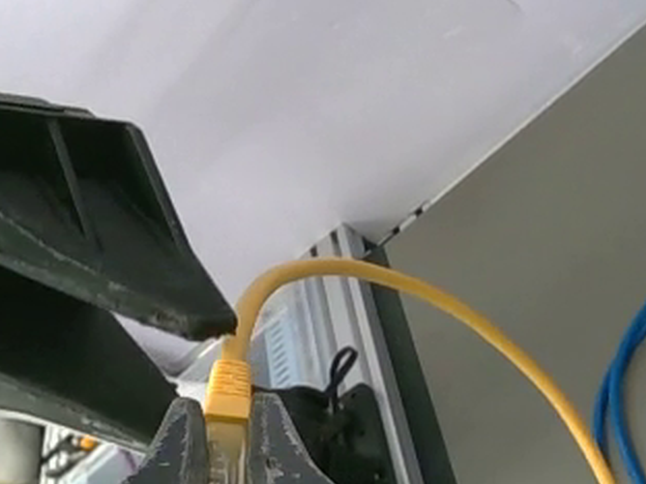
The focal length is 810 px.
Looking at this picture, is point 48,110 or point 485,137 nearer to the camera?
point 48,110

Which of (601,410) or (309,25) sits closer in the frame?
(601,410)

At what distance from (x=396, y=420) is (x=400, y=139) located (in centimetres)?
28.7

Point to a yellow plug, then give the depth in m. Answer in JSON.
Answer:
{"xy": [228, 418], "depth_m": 0.125}

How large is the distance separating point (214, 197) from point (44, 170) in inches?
24.50

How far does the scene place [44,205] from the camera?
0.622ft

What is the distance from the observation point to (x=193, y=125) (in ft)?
2.511

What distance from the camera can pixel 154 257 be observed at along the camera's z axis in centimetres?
18.7

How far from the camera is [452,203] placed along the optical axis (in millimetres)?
749

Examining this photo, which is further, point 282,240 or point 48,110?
point 282,240

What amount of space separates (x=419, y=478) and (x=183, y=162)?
37.6 cm

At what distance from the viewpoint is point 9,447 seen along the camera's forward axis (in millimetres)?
1769

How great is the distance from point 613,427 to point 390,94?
38.0 cm

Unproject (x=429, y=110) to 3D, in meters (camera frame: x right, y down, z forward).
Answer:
(0.099, -0.123, 0.791)

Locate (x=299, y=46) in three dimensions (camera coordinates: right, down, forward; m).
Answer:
(-0.022, -0.172, 0.730)

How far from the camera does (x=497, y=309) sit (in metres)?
0.645

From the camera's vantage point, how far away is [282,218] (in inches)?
33.50

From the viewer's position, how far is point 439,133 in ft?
2.657
